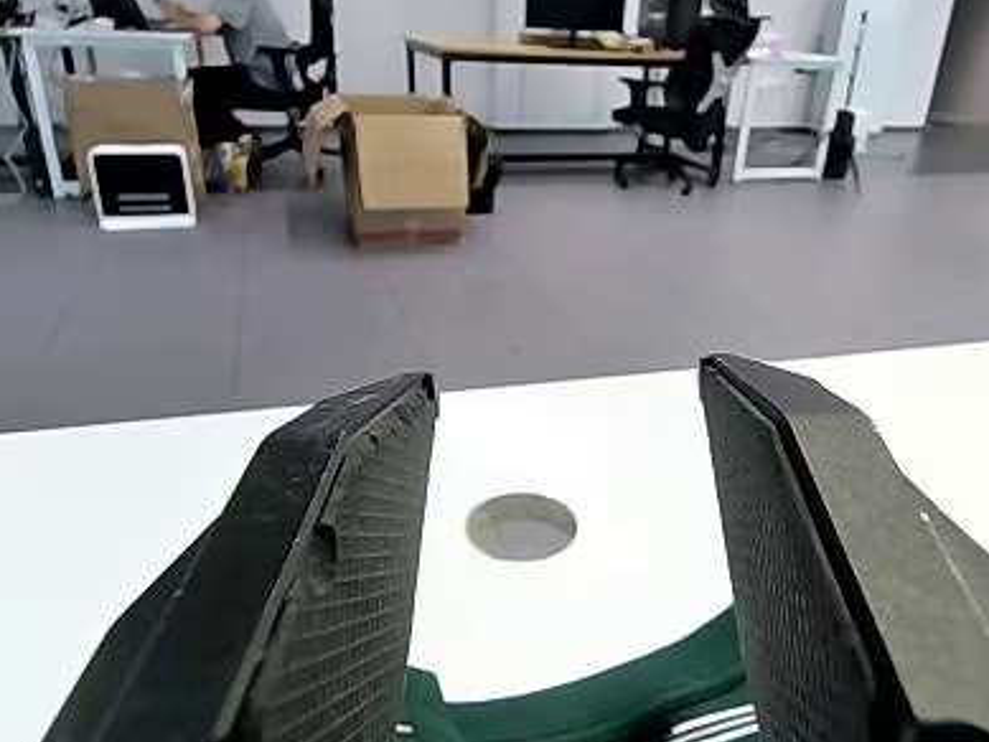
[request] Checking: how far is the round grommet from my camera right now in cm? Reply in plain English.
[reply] Depth: 38.2 centimetres.
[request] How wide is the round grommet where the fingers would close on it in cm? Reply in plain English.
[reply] 5.4 centimetres wide.
